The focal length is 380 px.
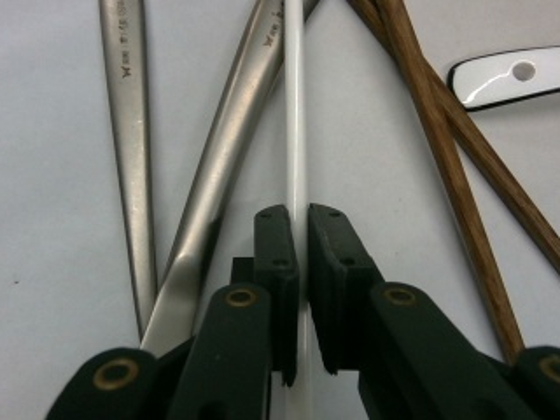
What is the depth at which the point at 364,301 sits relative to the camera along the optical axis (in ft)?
0.23

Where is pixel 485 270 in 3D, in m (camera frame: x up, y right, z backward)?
(-0.019, 0.063, -0.119)

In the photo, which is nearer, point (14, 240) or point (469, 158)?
point (14, 240)

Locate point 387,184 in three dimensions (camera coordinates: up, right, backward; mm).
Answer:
(8, 34, -121)

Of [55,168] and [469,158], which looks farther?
[469,158]

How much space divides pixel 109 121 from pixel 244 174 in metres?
0.04

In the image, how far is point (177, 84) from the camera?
116mm

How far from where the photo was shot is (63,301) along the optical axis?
0.10 meters

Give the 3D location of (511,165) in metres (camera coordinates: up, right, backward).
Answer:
(0.015, 0.077, -0.129)

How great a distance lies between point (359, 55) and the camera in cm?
12.7

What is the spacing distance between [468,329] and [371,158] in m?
0.06

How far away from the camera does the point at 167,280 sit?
0.10m

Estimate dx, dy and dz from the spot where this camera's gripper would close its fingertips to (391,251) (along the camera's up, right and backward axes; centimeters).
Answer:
(-0.5, 2.9, -0.4)

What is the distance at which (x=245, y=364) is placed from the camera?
51 millimetres

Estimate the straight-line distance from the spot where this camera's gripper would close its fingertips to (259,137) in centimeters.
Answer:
3.2

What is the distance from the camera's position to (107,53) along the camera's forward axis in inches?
4.37

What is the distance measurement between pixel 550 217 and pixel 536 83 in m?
0.04

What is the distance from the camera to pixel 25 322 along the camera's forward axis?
0.325 ft

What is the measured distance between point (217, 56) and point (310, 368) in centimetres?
9.5

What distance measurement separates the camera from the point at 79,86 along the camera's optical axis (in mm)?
111

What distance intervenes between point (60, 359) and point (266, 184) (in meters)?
0.07

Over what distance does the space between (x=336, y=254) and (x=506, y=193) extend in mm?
81

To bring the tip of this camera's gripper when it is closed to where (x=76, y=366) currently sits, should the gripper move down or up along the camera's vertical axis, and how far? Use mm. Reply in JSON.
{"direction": "down", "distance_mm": 35}

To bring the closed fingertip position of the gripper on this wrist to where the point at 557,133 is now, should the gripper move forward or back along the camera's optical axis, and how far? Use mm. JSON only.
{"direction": "forward", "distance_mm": 20}

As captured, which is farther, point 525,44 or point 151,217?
point 525,44
